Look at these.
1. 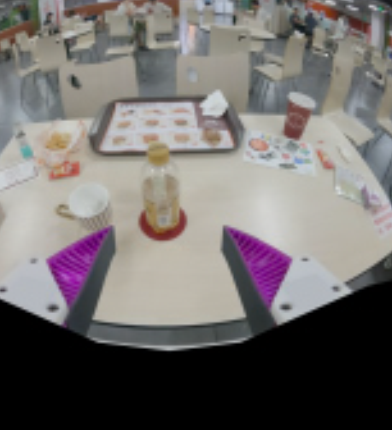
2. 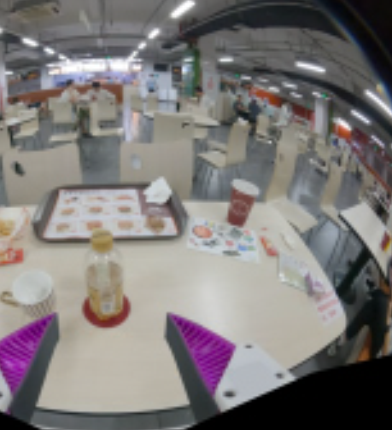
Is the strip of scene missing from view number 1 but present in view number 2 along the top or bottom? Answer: top
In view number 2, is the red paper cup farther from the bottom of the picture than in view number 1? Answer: no
